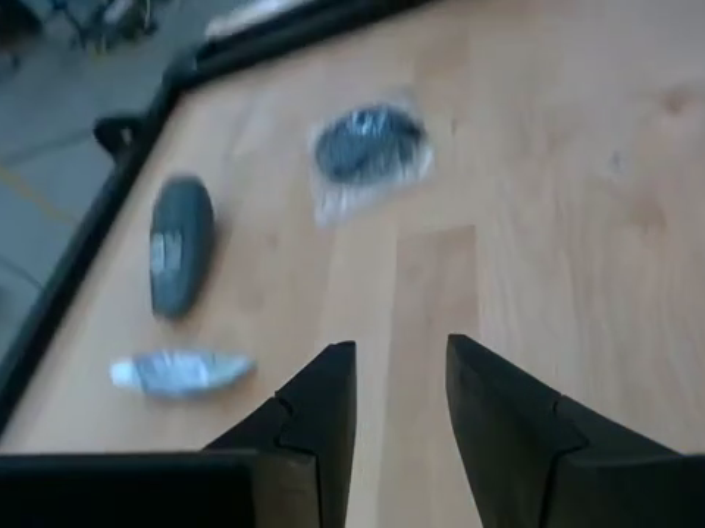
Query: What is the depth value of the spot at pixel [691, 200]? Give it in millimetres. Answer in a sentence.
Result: The camera is separated from the spot at pixel [691, 200] by 234 millimetres.
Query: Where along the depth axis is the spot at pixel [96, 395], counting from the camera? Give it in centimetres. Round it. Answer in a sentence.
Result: In this image, the depth of the spot at pixel [96, 395] is roughly 33 centimetres.
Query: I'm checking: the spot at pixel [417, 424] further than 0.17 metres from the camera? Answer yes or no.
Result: yes
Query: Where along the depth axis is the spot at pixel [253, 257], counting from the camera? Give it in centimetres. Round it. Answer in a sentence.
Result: The distance between the lens and the spot at pixel [253, 257] is 35 centimetres.
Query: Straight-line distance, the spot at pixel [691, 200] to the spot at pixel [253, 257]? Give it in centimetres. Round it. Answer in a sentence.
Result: The spot at pixel [691, 200] and the spot at pixel [253, 257] sit about 27 centimetres from each other.
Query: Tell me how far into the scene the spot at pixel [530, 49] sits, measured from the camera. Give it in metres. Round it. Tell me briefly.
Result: The spot at pixel [530, 49] sits 0.35 metres from the camera.
